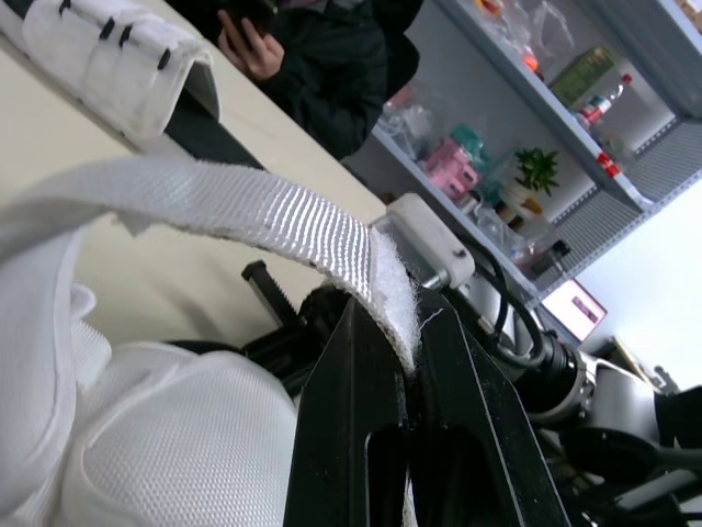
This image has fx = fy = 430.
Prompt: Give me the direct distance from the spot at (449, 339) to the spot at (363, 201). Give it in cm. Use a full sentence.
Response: The estimated distance from the spot at (363, 201) to the spot at (449, 339) is 63.8 centimetres.

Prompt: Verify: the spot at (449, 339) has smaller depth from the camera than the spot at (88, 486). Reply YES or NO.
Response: YES

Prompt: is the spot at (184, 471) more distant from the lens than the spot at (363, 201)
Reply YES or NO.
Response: NO

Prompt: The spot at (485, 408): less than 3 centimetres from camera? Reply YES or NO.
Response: NO

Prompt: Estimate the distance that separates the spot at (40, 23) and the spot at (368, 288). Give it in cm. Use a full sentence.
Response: The Euclidean distance from the spot at (40, 23) to the spot at (368, 288) measures 35.5 centimetres.

